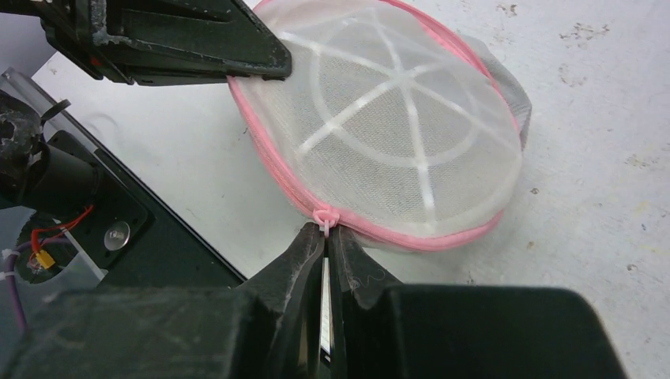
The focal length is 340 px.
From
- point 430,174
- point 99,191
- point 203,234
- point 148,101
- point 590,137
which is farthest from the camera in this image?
point 148,101

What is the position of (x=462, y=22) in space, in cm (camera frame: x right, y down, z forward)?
(12.9, -16.5, 33.7)

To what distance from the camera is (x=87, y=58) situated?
153mm

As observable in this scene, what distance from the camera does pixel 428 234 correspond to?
5.92 inches

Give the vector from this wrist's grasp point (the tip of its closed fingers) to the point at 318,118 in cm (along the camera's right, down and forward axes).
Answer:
(-0.3, -5.1, 1.1)

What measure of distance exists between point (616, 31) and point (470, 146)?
0.250 m

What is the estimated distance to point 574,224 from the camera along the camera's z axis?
249mm

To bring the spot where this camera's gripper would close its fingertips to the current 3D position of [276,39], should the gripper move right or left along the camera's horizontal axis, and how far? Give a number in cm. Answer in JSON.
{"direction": "left", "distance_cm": 2.4}

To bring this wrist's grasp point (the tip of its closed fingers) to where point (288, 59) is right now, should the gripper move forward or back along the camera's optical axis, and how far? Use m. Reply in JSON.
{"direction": "forward", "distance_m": 0.019}

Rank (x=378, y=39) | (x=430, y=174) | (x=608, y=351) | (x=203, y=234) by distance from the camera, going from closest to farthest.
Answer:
(x=608, y=351) → (x=430, y=174) → (x=378, y=39) → (x=203, y=234)

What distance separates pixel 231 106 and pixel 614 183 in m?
0.352

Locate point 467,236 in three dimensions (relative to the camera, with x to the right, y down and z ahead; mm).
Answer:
(60, 21, 153)

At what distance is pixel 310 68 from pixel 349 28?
1.37 inches

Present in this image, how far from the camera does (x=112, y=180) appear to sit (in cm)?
36.8

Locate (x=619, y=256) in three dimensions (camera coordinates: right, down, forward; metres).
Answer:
(0.200, 0.047, 0.235)

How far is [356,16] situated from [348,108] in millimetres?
63

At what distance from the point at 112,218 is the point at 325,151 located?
0.301 metres

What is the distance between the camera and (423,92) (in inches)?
6.62

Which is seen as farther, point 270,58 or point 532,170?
point 532,170

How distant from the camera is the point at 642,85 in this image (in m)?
0.272

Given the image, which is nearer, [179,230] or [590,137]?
[590,137]

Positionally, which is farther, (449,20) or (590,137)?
(449,20)

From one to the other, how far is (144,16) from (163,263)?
0.794 ft

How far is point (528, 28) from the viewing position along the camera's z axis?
12.45 inches

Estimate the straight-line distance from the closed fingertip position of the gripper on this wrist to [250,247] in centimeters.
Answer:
17.6

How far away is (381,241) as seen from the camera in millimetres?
145

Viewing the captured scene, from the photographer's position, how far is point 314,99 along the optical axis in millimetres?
163
